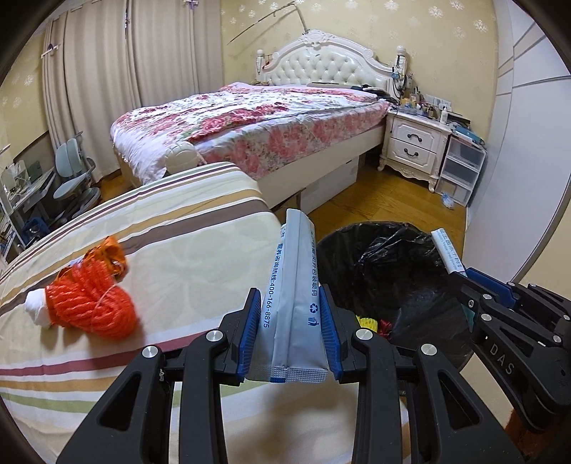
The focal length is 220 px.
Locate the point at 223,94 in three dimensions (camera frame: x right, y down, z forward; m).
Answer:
(-0.670, -1.494, 1.819)

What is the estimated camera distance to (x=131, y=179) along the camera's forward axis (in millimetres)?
1519

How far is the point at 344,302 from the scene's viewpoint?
339mm

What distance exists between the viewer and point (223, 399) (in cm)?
11.0

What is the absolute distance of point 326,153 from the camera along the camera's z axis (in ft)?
3.447

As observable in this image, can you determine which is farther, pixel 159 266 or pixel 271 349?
pixel 159 266

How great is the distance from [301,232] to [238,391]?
0.110 metres

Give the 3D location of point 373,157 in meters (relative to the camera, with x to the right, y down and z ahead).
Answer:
(0.793, -0.767, 1.835)

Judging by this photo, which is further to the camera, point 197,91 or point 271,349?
point 197,91

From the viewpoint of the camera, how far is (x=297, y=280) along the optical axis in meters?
0.109

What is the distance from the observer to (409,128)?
1.333 m

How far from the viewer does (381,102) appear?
132.6 centimetres

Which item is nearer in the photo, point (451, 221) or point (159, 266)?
point (159, 266)

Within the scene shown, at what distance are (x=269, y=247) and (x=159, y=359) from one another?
0.160 metres

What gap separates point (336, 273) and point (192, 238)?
0.704 feet

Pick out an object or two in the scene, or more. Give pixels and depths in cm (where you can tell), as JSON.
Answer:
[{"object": "striped bedcover", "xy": [178, 232], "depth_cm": 23.1}, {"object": "floral bed", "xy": [268, 121], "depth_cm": 71.2}, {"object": "bin", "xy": [385, 271], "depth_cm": 33.8}, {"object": "white wad", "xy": [38, 307]}, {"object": "desk chair", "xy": [71, 171]}, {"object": "white nightstand", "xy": [414, 150], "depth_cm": 140.6}]

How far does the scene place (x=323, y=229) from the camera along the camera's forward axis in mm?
1189
